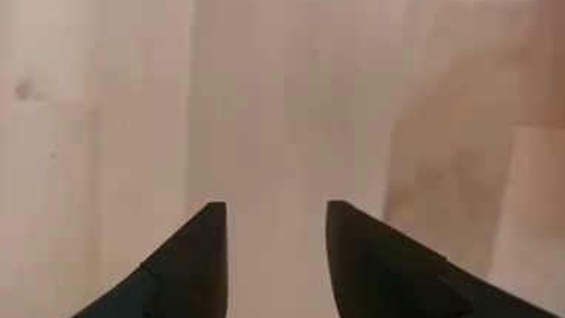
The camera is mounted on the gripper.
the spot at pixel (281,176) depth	8.6 inches
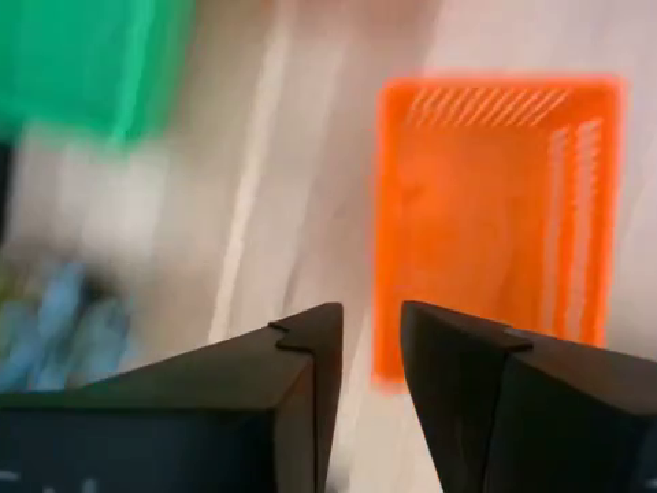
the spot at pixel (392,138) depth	10.2 inches
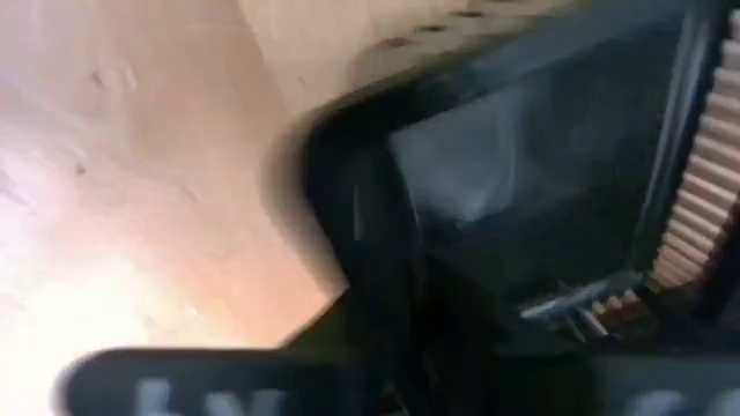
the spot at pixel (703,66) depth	4.2 inches
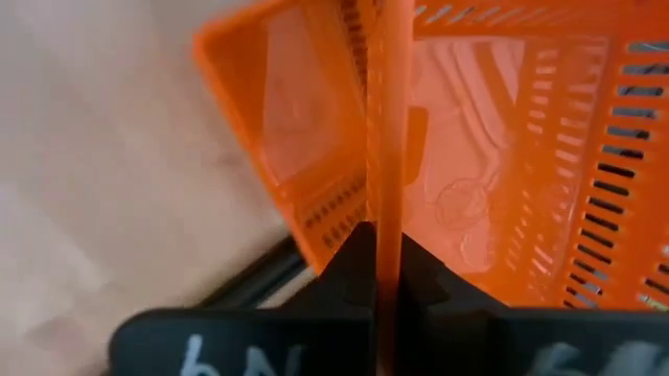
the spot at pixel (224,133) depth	7.2 inches
